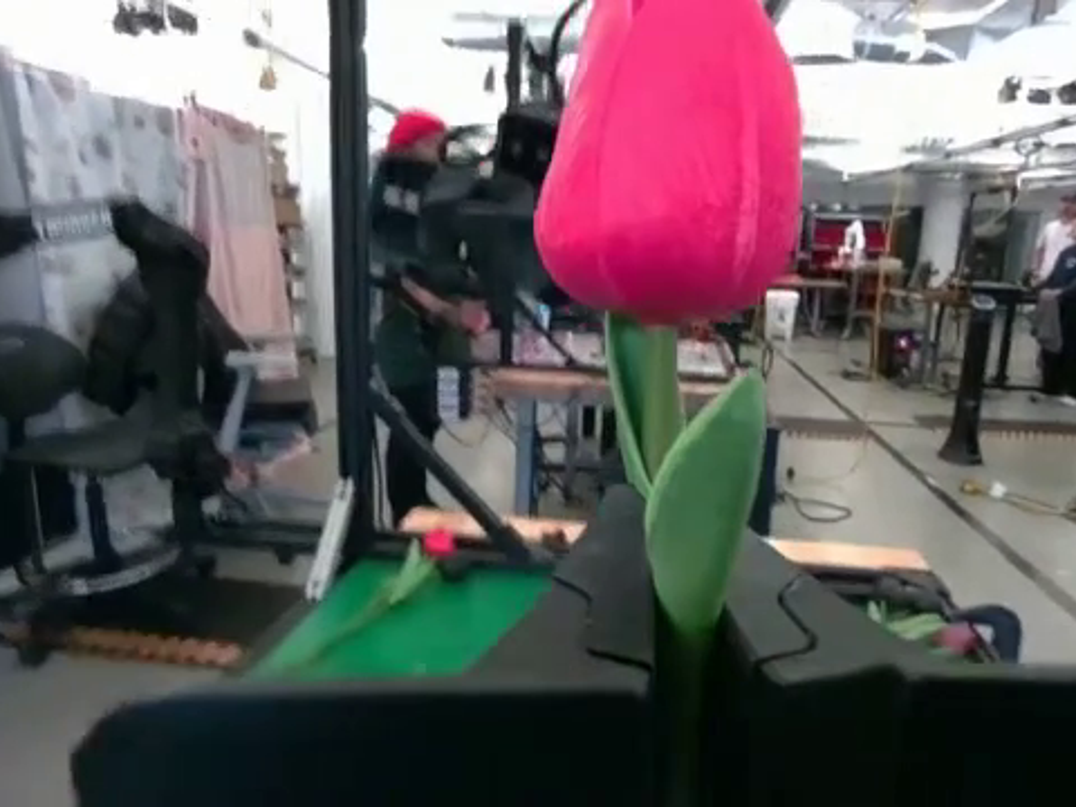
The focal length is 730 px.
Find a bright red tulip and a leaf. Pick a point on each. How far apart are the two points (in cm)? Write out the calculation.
Bright red tulip: at (666, 216), depth: about 8.3 cm
Leaf: at (707, 485), depth: about 7.5 cm
Difference across the image: about 3.0 cm
Depth difference = 8.3 - 7.5 = 0.8 cm
Total distance = sqrt(difference across the image^2 + depth difference^2) = sqrt(3.0^2 + 0.8^2) = 3.1 cm
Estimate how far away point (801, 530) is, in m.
3.26
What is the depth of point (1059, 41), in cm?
477.4
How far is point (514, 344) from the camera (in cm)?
244.9
